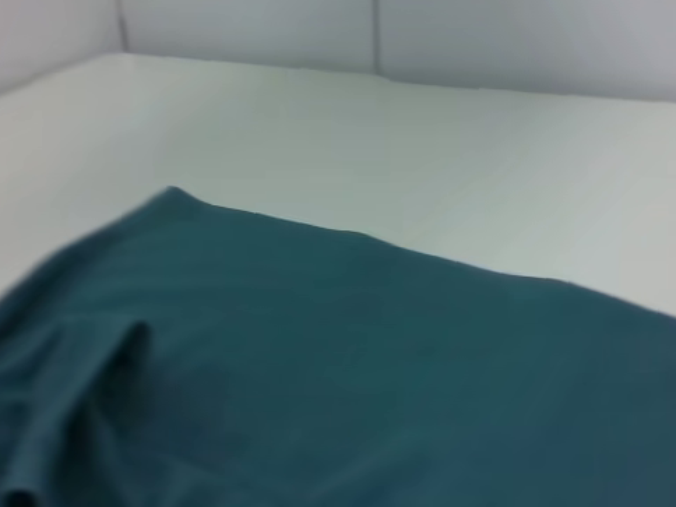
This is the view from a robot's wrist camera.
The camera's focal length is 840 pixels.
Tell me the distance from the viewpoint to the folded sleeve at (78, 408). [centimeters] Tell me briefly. About 40.1 cm from the camera.
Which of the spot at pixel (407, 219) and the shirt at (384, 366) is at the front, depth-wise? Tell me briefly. The shirt at (384, 366) is closer to the camera.
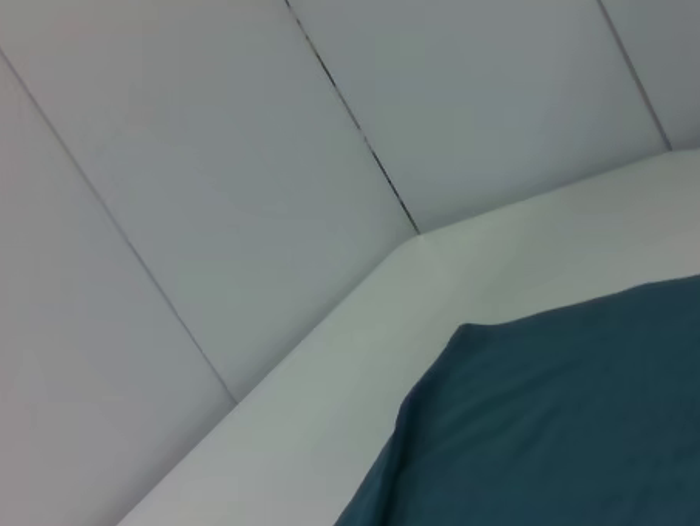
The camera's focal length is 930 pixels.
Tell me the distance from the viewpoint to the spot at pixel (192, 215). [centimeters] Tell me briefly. About 105.1 cm from the camera.
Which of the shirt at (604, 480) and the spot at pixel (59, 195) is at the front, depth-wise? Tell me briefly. The shirt at (604, 480) is closer to the camera.
